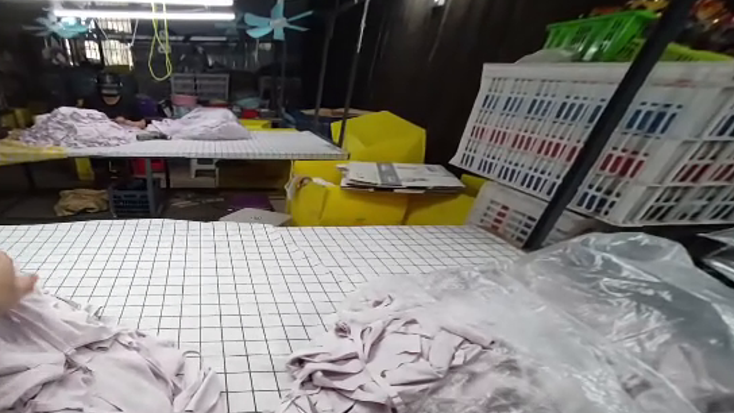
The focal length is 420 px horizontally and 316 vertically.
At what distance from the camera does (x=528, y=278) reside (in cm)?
80.3

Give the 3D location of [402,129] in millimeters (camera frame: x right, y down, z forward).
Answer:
(143, -512, 2629)

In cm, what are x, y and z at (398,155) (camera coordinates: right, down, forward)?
(12.8, -33.0, 254.6)

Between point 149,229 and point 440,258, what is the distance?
80.7 centimetres

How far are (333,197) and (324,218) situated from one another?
130mm

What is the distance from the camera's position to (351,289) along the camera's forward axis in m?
0.926

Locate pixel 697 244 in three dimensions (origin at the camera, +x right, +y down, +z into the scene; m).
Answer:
(0.842, 0.168, 1.463)

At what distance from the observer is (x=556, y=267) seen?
2.524ft

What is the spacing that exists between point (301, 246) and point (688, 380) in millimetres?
805

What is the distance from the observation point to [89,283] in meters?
0.776

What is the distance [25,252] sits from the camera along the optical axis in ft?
2.844

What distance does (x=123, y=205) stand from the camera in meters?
2.807

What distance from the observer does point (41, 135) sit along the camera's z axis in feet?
7.734

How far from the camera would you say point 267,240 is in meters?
1.157

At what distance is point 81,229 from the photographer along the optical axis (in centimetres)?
106.1
